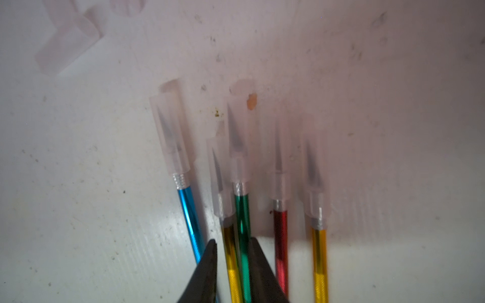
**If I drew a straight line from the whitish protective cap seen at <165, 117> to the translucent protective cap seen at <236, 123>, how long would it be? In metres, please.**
roughly 0.042 metres

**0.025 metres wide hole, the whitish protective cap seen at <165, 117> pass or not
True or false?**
true

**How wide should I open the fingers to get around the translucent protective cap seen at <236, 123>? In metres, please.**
roughly 0.011 metres

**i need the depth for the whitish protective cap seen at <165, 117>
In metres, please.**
roughly 0.100 metres

